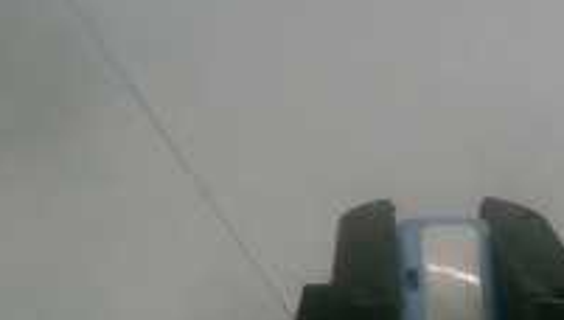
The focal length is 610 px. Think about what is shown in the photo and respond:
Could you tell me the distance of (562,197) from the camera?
168 millimetres

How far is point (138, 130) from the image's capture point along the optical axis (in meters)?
0.21

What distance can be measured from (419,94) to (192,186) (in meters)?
0.08

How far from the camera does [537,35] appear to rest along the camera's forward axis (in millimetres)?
220

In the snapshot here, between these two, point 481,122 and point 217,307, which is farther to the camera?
point 481,122

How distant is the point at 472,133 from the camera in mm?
191

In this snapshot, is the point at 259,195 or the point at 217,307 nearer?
the point at 217,307

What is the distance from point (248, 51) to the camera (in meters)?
0.23

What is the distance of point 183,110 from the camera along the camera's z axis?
0.22m

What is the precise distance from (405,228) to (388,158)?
9.8cm

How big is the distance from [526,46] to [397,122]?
0.06 m

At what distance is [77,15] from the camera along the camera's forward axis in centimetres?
26.1

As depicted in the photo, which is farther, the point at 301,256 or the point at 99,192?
the point at 99,192

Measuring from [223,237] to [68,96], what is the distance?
0.09 metres

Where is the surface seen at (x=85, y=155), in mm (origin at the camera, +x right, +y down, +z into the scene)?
(-61, -1, 207)

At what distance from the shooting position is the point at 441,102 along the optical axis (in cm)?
20.2

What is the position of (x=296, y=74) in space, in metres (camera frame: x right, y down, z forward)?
(0.006, -0.030, 0.221)
